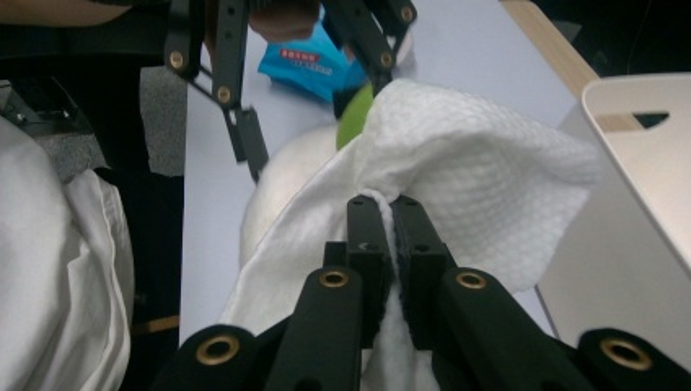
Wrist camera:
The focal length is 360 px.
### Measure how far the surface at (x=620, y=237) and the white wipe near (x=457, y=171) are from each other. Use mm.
Around 196 millimeters.

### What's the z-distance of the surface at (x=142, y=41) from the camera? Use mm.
Around 421 millimeters.

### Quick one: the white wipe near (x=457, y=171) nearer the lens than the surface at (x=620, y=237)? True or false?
True.

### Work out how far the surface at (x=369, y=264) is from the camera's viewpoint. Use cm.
Around 7.5 centimeters.

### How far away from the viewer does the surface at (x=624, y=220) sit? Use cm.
Around 22.1 centimeters.

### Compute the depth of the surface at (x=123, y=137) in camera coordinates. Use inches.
Around 20.4 inches.

